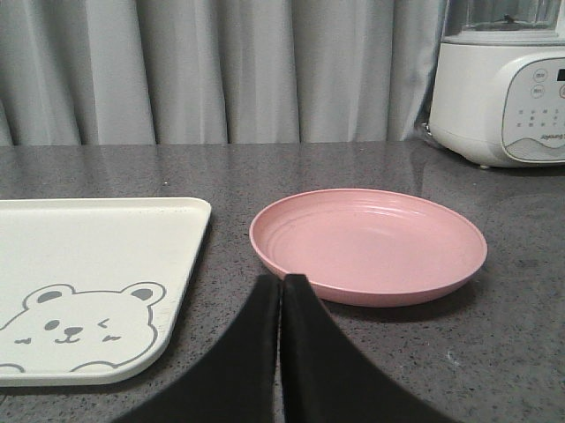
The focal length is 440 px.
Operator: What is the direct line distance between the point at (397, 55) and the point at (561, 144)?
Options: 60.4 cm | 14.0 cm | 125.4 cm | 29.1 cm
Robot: 29.1 cm
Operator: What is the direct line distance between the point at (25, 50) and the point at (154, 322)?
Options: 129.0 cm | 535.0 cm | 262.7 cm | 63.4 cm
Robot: 63.4 cm
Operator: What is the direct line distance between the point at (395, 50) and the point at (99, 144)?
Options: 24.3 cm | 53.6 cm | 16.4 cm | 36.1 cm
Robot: 53.6 cm
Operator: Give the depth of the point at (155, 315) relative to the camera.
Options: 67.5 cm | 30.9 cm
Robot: 30.9 cm
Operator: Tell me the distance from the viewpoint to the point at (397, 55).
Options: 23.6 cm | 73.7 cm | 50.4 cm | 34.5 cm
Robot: 73.7 cm
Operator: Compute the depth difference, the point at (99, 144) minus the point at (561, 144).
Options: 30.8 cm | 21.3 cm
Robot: 21.3 cm
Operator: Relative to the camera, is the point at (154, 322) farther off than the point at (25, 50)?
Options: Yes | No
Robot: No
